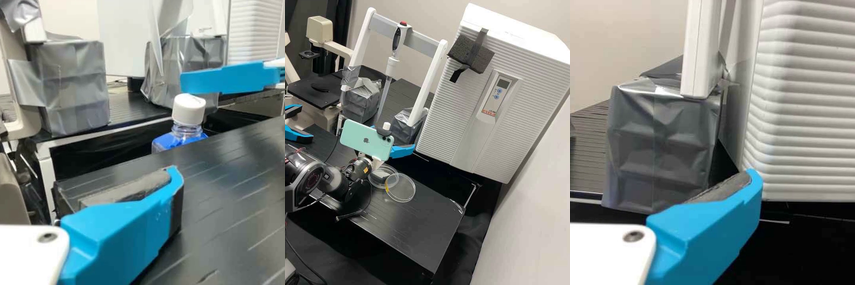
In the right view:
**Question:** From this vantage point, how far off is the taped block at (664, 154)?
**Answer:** 21 cm or so.

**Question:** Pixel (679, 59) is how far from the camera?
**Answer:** About 24 cm from the camera.

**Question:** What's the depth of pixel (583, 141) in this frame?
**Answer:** Depth: 39 cm.

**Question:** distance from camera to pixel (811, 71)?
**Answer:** Depth: 17 cm.

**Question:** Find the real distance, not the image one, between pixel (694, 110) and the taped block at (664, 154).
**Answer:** That's roughly 4 cm.

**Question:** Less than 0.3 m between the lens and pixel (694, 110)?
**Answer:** Yes.

